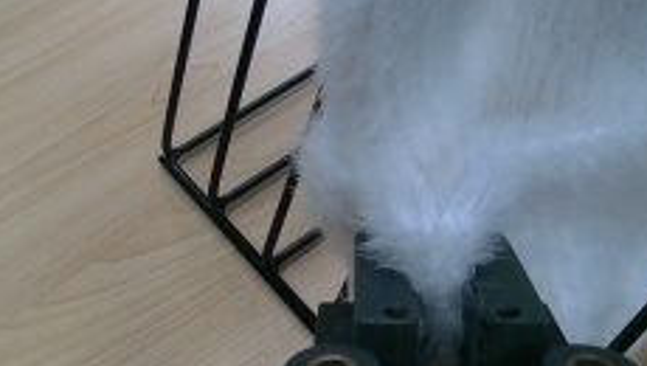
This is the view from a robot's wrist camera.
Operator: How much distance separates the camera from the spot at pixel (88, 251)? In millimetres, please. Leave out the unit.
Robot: 212
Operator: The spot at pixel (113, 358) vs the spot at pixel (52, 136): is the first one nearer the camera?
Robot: yes
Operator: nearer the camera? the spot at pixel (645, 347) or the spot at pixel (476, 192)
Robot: spot at pixel (476, 192)
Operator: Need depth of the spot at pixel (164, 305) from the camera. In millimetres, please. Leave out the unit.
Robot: 198
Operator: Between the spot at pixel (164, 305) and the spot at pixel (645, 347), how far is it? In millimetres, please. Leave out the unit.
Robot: 152
